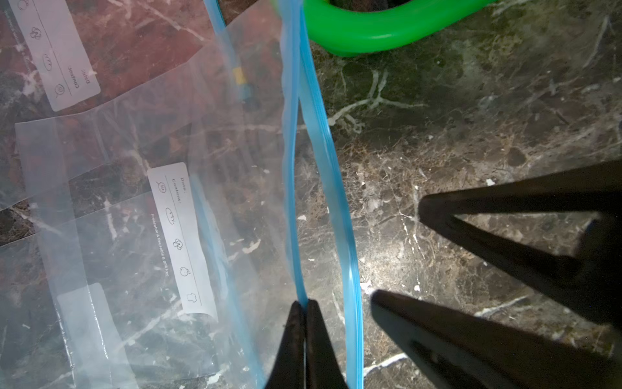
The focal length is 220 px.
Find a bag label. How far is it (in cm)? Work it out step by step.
Pixel: (169, 181)
Endpoints: (165, 165), (198, 313)
Size in the image = sqrt((198 - 165)^2 + (313 - 165)^2) = 152 px
True size: about 14.5 cm
Distance = focal length * true size / size in the image = 220 * 14.5 / 152 = 21.0 cm
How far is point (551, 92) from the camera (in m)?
0.194
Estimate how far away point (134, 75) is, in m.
0.209
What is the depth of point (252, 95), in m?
0.206
